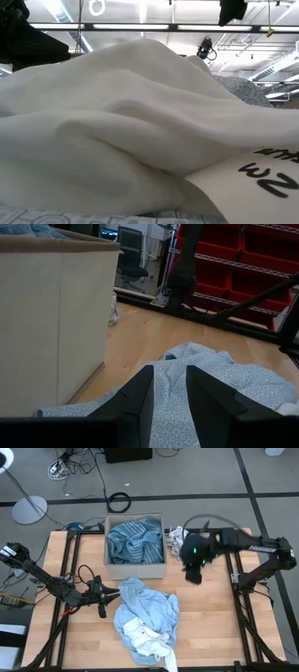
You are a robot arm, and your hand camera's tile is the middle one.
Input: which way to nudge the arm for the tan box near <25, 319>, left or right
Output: left
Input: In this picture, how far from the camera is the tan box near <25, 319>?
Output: ~16 cm
